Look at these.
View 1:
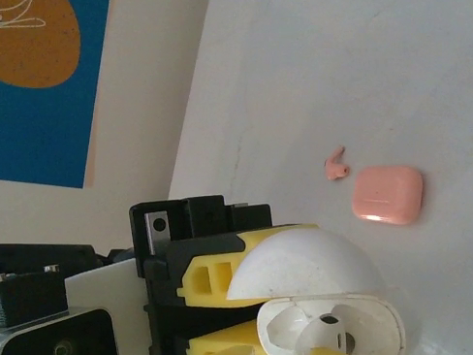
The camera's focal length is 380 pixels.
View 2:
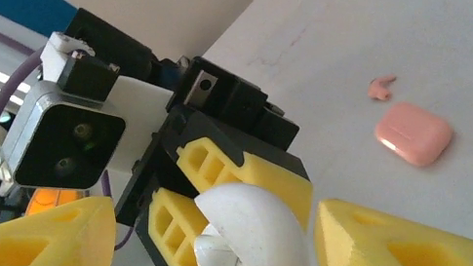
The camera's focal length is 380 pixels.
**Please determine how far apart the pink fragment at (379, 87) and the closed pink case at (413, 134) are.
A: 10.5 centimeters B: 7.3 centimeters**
B: 7.3 centimeters

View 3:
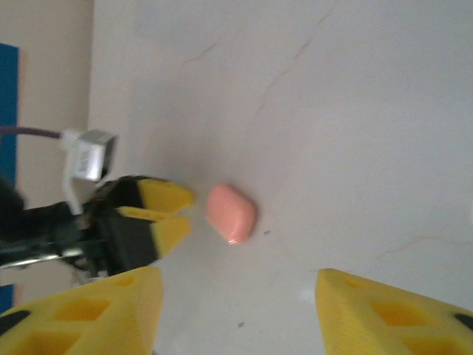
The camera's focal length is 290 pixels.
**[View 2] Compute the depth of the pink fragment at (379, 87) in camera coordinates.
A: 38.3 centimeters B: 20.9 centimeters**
A: 38.3 centimeters

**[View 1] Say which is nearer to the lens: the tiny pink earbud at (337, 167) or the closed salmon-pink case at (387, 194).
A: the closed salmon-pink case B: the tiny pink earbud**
A: the closed salmon-pink case

